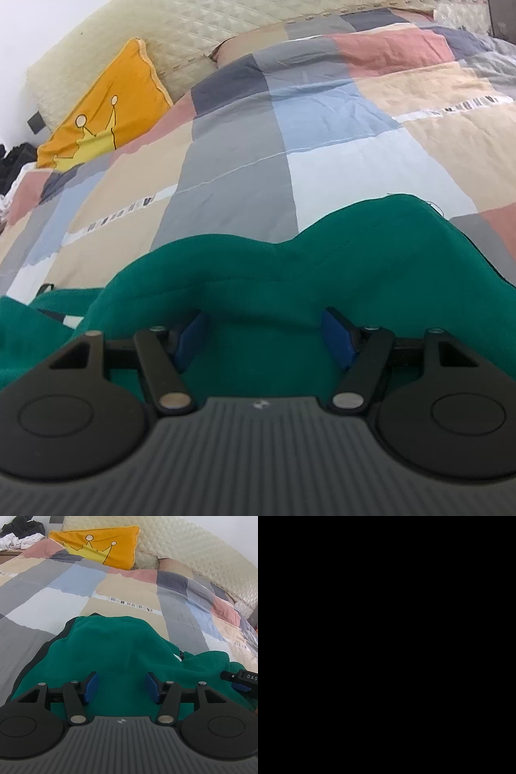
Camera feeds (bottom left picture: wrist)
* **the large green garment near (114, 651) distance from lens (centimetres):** 18.7
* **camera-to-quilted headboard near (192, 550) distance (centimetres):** 83.4
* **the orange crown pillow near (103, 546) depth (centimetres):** 74.1
